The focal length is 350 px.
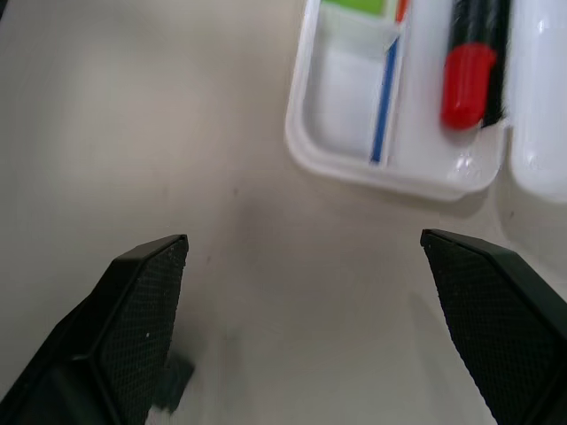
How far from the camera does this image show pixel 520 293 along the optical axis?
0.064 m

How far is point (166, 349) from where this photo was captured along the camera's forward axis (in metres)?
0.084

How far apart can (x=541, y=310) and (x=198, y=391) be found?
0.341 ft

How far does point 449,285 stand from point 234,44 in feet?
0.387

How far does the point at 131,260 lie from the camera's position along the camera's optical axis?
73mm

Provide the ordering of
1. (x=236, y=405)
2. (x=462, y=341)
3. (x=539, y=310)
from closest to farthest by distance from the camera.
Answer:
1. (x=539, y=310)
2. (x=462, y=341)
3. (x=236, y=405)

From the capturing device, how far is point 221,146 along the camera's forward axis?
135 millimetres

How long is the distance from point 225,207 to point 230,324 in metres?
0.042

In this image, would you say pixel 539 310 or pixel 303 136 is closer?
pixel 539 310

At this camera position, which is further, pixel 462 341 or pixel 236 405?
pixel 236 405

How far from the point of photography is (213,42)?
0.459 ft

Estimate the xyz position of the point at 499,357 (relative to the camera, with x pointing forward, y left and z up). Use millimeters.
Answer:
(68, -43, -28)

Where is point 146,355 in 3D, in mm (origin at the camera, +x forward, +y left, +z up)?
(72, 28, -30)

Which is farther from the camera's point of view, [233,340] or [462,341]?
[233,340]

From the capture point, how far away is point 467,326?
79 mm

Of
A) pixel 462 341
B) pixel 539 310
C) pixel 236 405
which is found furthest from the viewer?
pixel 236 405

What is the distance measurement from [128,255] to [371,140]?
10.3 centimetres

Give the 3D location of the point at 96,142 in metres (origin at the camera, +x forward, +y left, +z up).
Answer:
(0.129, 0.068, 0.026)

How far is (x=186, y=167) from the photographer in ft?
0.433

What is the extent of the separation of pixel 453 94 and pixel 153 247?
4.91 inches

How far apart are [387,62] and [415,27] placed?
0.064 ft

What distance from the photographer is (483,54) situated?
5.33 inches

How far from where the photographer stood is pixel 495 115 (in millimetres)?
140
